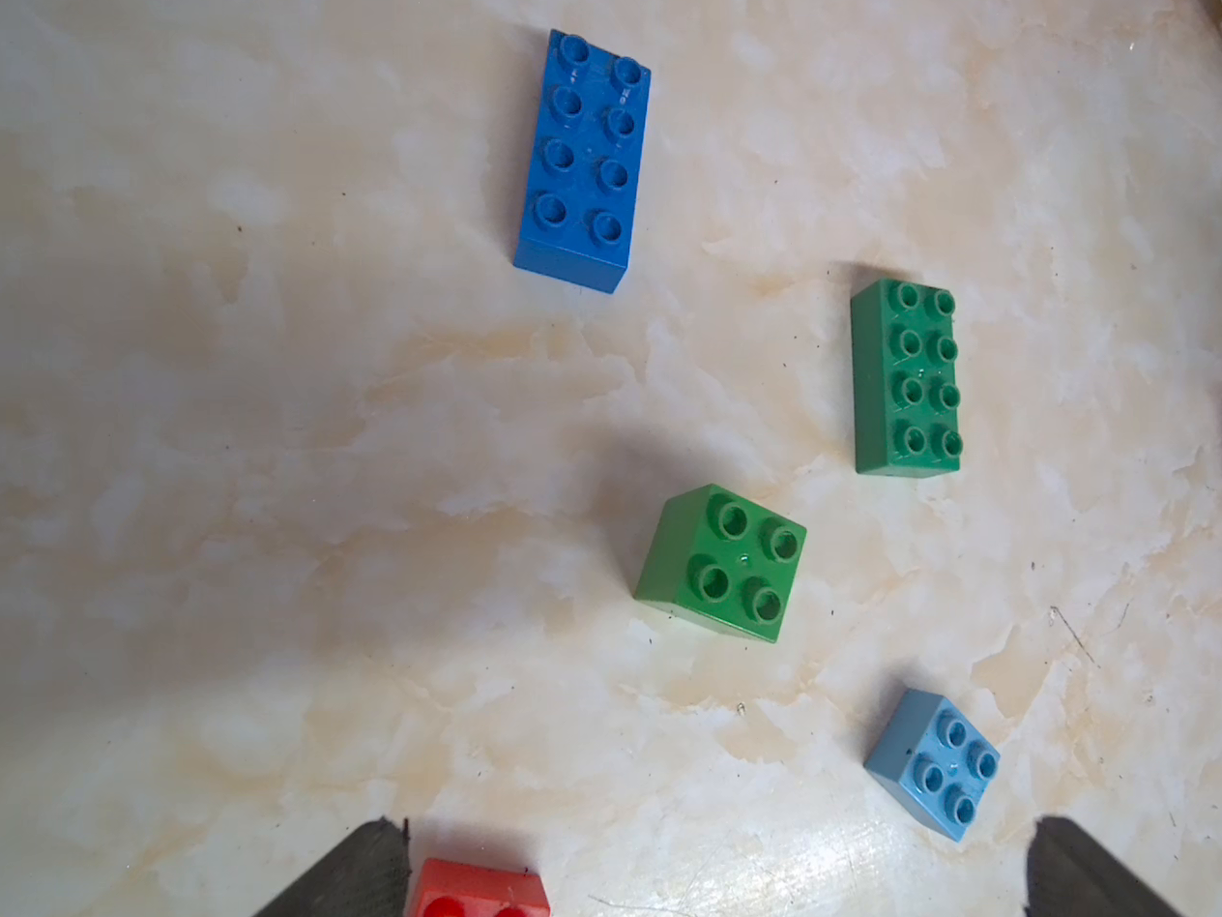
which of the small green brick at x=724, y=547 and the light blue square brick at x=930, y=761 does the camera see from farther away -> light blue square brick
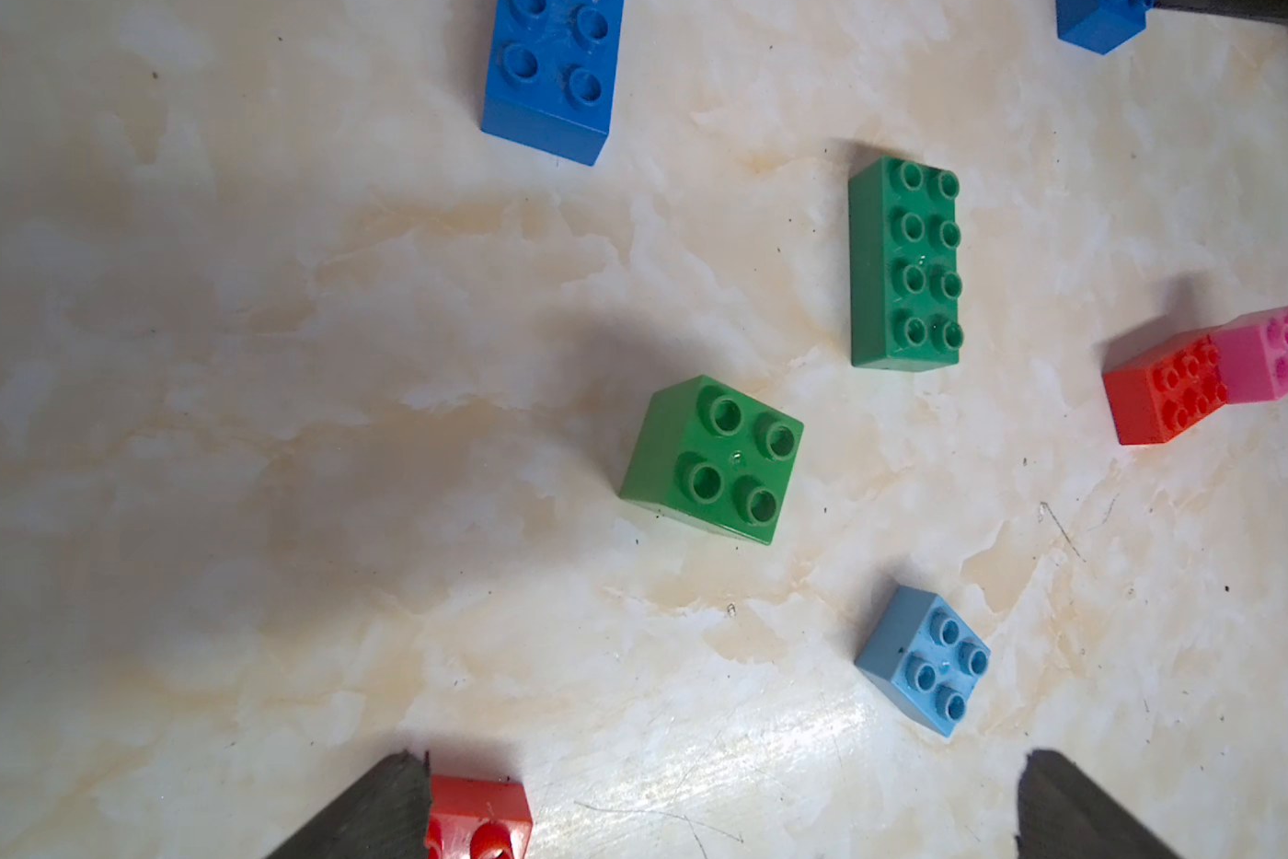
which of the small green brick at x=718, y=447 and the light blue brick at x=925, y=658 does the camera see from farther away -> light blue brick
